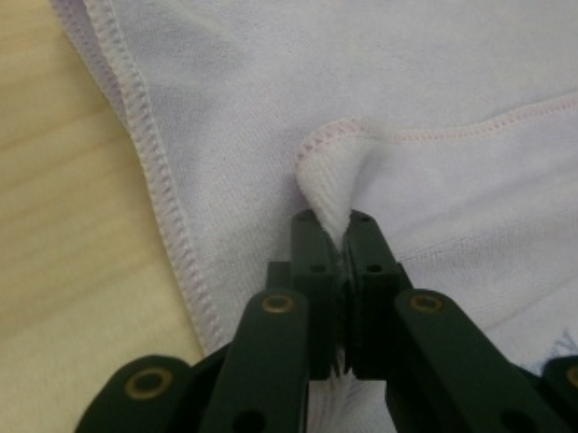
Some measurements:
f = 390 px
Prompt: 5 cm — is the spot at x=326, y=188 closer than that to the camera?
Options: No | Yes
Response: No

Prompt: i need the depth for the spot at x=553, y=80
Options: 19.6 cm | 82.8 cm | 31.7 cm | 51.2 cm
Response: 19.6 cm

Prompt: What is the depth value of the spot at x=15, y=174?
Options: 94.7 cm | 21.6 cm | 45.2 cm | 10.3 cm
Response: 10.3 cm

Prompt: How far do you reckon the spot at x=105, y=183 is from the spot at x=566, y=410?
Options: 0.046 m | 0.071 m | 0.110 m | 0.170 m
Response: 0.110 m

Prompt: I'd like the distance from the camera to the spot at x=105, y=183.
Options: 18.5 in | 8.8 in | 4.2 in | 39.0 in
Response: 4.2 in

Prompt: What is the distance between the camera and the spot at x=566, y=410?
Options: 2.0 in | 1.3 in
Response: 2.0 in

